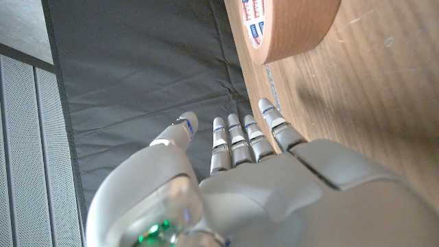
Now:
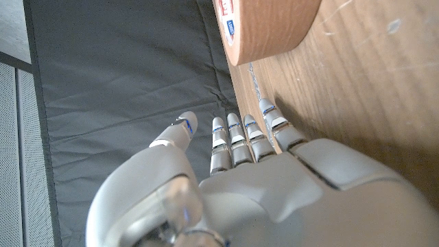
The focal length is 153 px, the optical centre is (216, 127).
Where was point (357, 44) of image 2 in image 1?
[363, 52]
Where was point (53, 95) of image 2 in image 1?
[74, 92]
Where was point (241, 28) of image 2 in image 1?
[271, 38]
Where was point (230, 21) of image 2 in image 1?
[253, 25]
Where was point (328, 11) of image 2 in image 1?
[341, 23]
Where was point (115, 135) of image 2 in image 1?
[133, 128]
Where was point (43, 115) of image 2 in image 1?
[66, 110]
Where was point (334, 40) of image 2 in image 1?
[345, 47]
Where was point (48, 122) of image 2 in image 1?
[71, 117]
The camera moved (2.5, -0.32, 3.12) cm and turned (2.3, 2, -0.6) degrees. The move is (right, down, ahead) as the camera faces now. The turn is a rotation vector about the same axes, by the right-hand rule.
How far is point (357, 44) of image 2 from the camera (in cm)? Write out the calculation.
Same point in image 1: (363, 52)
Lens distortion: small, but non-square pixels can throw off triangulation
Estimated depth ≈ 7.7 cm
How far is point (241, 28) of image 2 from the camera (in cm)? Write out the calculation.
Same point in image 1: (271, 38)
Lens distortion: small, but non-square pixels can throw off triangulation
Estimated depth ≈ 9.5 cm
